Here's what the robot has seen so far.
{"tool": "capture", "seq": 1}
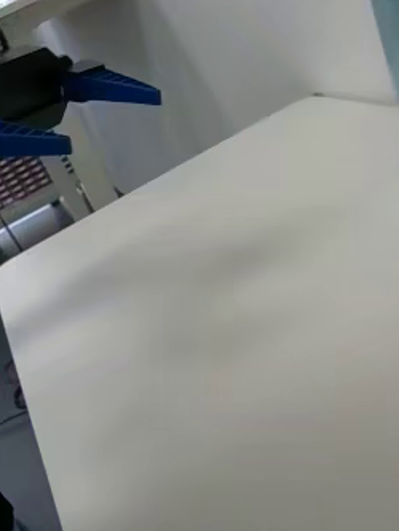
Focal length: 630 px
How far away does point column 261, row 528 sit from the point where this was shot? About 37.3cm from the camera.
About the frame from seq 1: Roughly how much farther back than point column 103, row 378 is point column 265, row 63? Roughly 59.3cm.
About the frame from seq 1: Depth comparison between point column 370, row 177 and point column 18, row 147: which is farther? Probably point column 370, row 177.
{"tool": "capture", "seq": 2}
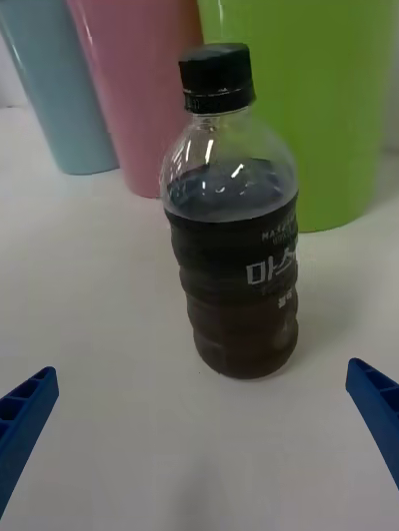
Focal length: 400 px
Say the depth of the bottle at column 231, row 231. 17.9cm or so.
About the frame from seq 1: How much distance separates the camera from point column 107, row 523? 42.6cm.
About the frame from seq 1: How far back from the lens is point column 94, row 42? Close to 206.6cm.
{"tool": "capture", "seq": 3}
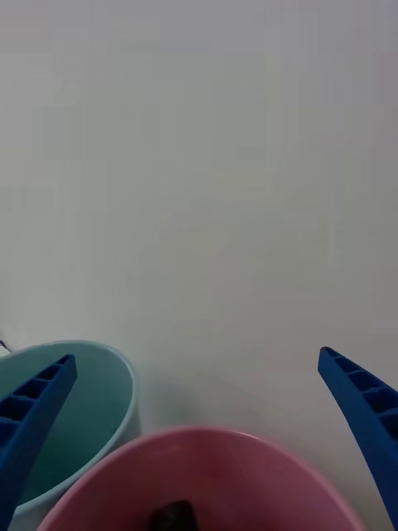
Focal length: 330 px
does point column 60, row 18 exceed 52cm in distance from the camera No.
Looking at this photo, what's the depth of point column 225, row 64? 23.5cm or so.
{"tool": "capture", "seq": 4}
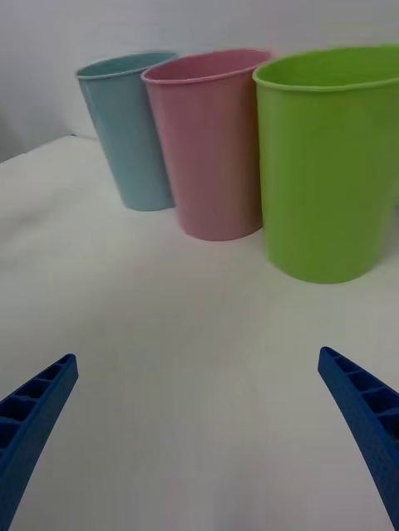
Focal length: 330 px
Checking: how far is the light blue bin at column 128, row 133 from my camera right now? About 48.1cm.
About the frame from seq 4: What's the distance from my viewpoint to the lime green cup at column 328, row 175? Depth: 30.4cm.
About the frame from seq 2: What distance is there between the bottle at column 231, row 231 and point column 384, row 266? About 19.0cm, straight-line.
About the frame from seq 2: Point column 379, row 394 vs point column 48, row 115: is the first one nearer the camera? Yes.
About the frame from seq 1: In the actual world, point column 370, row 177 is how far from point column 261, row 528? Just about 45.9cm.
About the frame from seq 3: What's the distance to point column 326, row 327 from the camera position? 24.6cm.
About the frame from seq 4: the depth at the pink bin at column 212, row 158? That's 39.5cm.
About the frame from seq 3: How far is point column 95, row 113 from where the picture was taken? Its depth is about 33.0cm.
